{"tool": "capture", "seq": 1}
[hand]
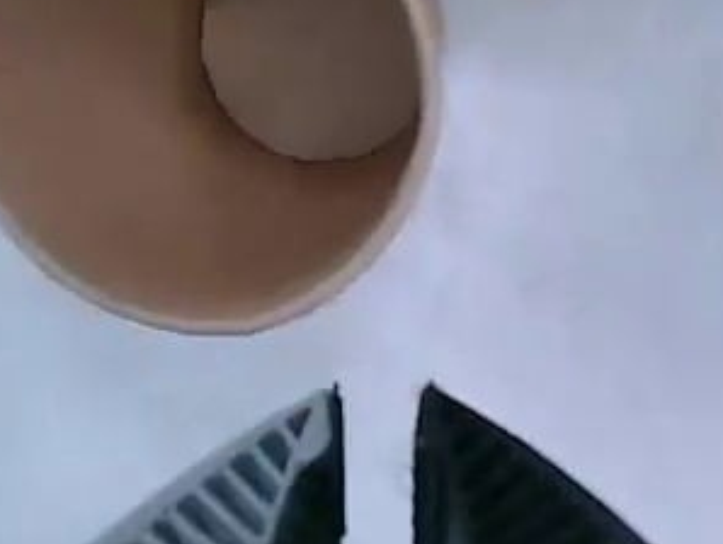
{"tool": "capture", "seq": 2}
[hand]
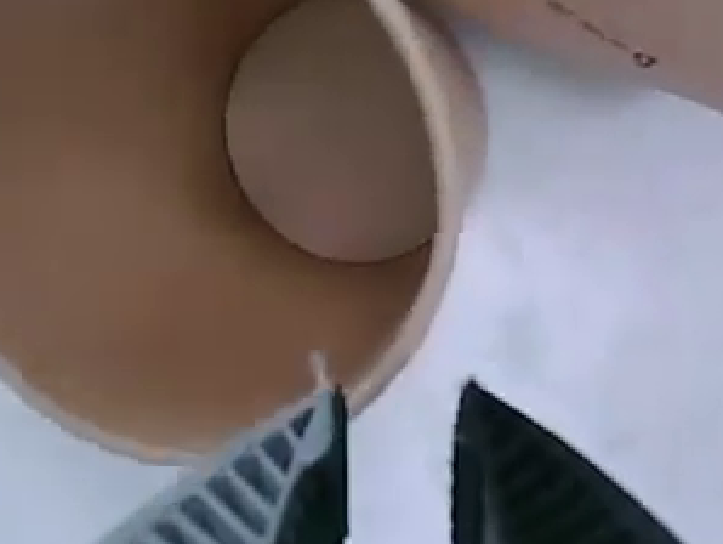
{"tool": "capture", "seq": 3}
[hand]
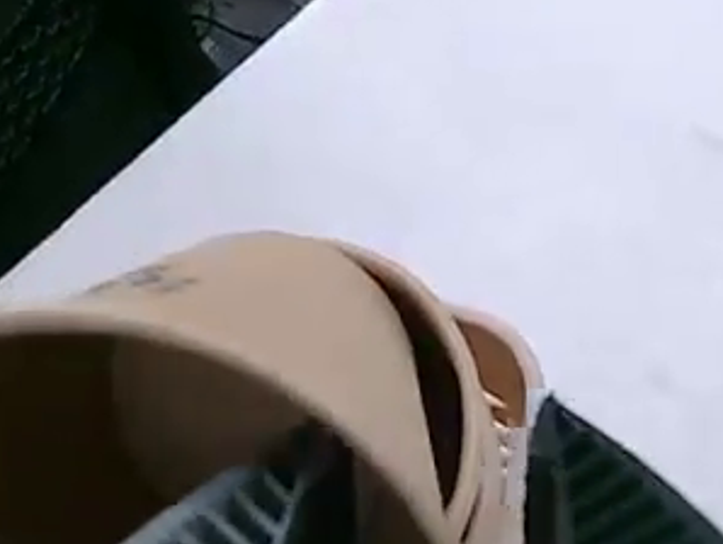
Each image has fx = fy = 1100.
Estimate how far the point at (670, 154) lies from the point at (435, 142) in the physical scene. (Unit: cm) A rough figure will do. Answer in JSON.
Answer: {"result_cm": 8}
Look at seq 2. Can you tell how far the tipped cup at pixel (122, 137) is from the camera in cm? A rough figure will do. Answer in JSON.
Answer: {"result_cm": 18}
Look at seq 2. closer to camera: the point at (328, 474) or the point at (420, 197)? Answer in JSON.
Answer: {"result": "point at (328, 474)"}
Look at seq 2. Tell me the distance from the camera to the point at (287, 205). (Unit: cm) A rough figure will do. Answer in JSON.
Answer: {"result_cm": 22}
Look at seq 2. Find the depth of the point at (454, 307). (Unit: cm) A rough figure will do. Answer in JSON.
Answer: {"result_cm": 21}
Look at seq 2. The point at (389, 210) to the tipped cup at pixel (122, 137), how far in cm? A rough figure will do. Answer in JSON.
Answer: {"result_cm": 5}
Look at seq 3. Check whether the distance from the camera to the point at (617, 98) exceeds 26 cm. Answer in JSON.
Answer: {"result": true}
